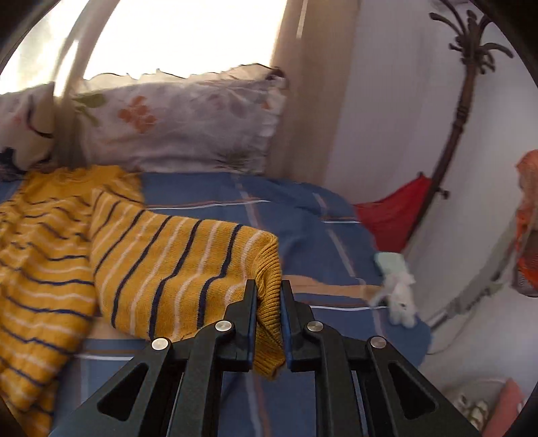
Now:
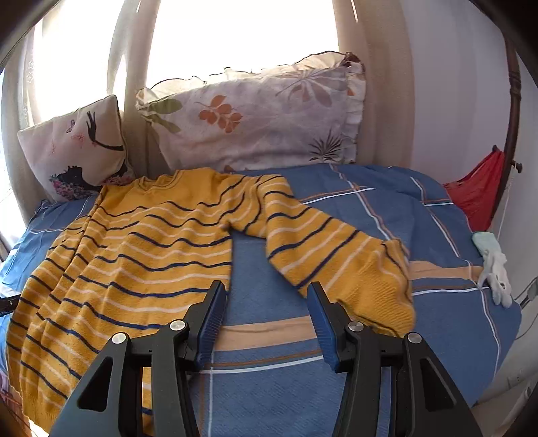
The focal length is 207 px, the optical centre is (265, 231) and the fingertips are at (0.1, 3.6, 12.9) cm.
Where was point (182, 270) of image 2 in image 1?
[72, 262]
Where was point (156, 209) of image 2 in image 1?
[63, 202]
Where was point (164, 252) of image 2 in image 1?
[62, 244]
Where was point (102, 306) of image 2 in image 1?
[10, 288]
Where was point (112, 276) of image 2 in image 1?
[21, 262]
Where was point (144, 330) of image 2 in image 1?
[39, 313]
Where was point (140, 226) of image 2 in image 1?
[48, 216]
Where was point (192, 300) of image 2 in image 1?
[76, 290]
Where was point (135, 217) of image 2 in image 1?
[46, 208]
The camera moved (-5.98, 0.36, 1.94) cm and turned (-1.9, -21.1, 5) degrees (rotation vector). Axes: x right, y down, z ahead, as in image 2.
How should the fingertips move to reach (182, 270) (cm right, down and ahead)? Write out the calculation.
Same point in image 1: (72, 262)
Lens distortion: too large to triangulate
Estimated depth ≈ 21.7 cm
Right of the camera ≈ -9.3 cm
Down from the camera ≈ 4.4 cm
From the fingertips = (right, down, depth) − fingertips = (-9.3, 4.4, 21.7) − (0.1, 3.6, 12.9) = (-9.4, 0.8, 8.8) cm
Would the fingertips close on that exact spot? no
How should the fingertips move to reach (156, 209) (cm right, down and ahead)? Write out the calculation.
Same point in image 1: (63, 202)
Lens distortion: too large to triangulate
Estimated depth ≈ 28.7 cm
Right of the camera ≈ -16.9 cm
Down from the camera ≈ -3.3 cm
From the fingertips = (right, down, depth) − fingertips = (-16.9, -3.3, 28.7) − (0.1, 3.6, 12.9) = (-17.0, -6.9, 15.8) cm
Would the fingertips close on that exact spot? no
